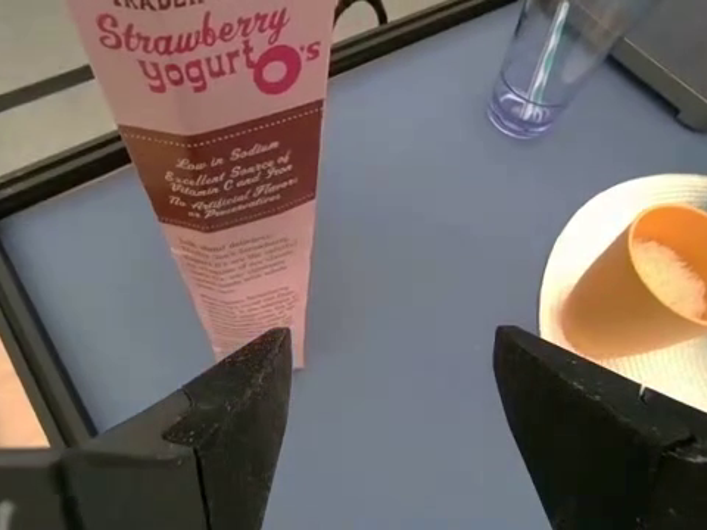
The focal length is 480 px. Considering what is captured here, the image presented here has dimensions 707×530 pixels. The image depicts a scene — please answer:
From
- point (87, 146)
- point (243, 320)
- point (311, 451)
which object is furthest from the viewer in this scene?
point (87, 146)

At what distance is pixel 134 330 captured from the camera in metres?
0.321

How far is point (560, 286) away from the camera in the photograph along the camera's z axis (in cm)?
37.4

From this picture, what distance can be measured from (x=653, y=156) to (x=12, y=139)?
157.1cm

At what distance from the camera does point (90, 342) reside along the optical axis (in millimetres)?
314

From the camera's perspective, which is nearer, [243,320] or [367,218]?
[243,320]

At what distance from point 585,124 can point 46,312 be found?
0.488 meters

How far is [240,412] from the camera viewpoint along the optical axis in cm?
7.1

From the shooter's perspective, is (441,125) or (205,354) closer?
(205,354)

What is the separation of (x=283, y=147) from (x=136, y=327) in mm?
249

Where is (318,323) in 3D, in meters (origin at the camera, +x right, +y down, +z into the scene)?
(-0.025, 0.041, 0.340)

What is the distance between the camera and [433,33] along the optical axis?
498 millimetres

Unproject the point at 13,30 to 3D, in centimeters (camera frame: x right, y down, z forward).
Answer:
(-112.5, -77.8, 155.1)

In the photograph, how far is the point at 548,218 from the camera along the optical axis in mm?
407

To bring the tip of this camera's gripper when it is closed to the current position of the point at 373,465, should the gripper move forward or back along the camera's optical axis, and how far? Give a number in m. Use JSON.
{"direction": "forward", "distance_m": 0.191}

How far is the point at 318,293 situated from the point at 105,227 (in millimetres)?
168

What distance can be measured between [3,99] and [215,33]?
1727mm

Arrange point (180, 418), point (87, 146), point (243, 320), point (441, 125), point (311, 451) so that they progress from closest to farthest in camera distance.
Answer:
point (180, 418) < point (243, 320) < point (311, 451) < point (87, 146) < point (441, 125)

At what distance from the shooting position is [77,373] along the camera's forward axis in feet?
0.996

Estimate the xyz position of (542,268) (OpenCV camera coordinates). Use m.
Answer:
(0.151, 0.003, 0.384)

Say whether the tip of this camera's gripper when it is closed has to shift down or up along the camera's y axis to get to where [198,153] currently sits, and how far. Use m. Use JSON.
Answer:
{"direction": "up", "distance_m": 0.046}

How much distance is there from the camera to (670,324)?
0.264 m

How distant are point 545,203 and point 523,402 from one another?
36.0cm

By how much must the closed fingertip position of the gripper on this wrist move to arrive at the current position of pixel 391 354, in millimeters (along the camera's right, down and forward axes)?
(18, 43, 226)

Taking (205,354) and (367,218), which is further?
(367,218)

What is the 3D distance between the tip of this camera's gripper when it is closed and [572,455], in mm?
44

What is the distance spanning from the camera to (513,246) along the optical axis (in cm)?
39.0
